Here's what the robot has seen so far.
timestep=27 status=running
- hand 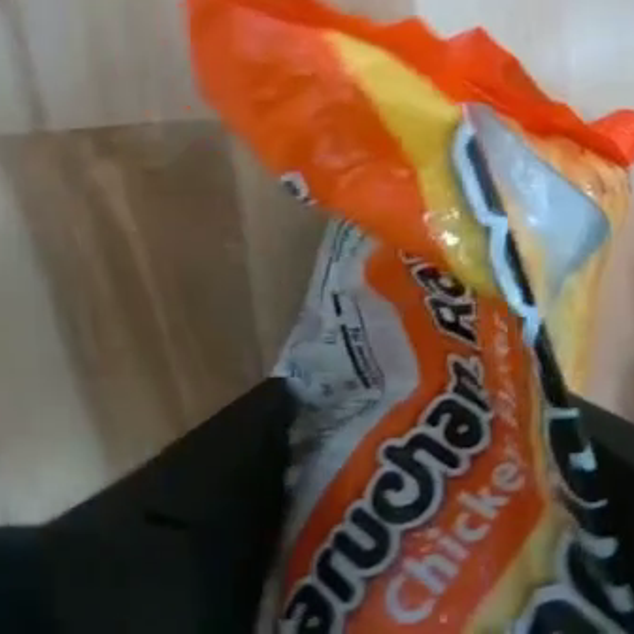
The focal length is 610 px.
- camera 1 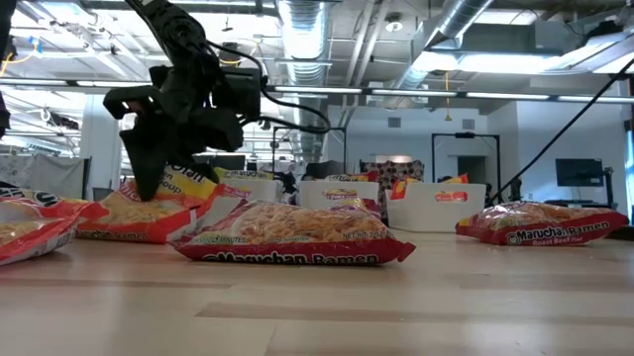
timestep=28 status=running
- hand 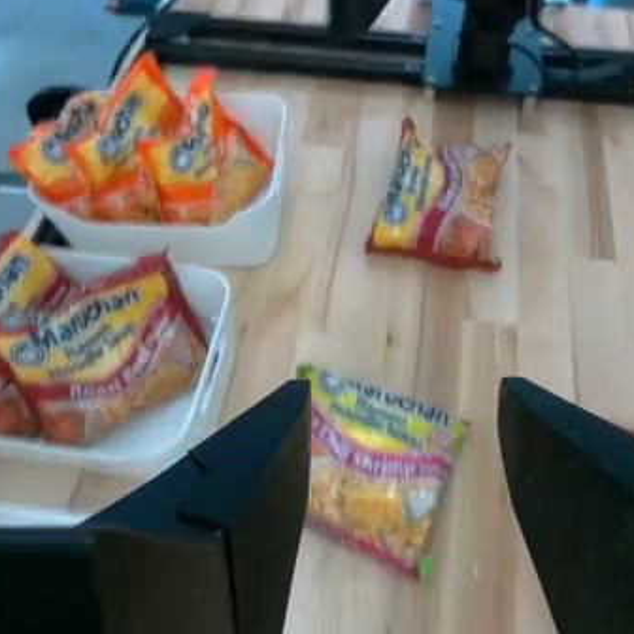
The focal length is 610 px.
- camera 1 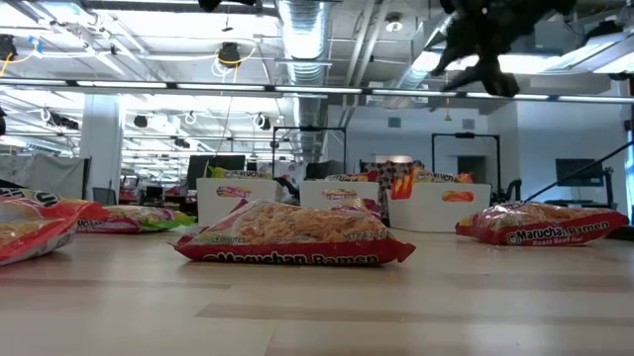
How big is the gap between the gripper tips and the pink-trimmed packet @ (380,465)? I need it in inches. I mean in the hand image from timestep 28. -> 12.3 in
